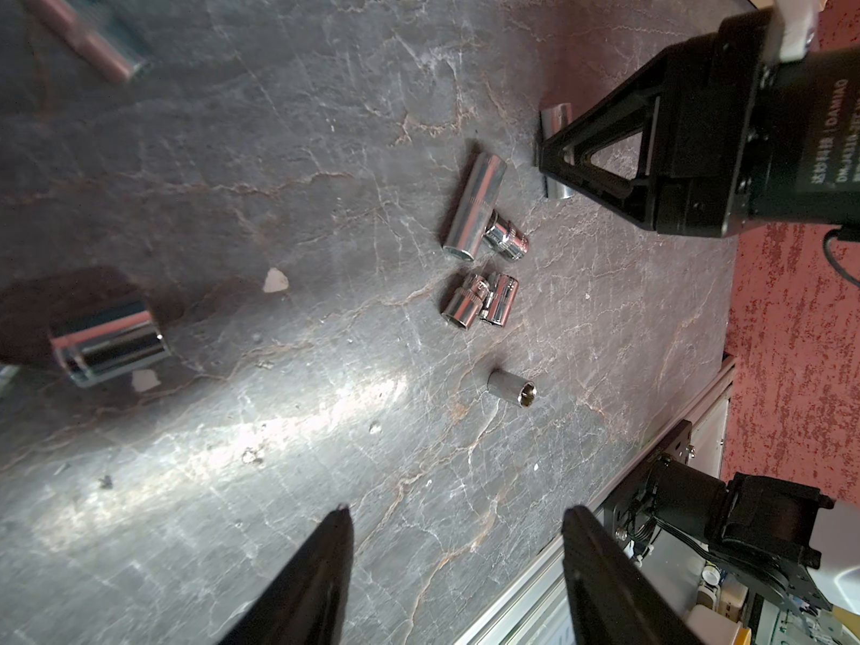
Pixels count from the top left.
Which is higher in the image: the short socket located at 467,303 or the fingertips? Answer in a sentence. In the image, the short socket located at 467,303 appears higher than the fingertips.
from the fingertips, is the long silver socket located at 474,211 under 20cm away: Yes.
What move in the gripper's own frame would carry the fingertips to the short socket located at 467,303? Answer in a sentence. Your fingertips get to the short socket located at 467,303 if you move the hand 0.5cm to the right, 1.4cm up and 10.2cm forward.
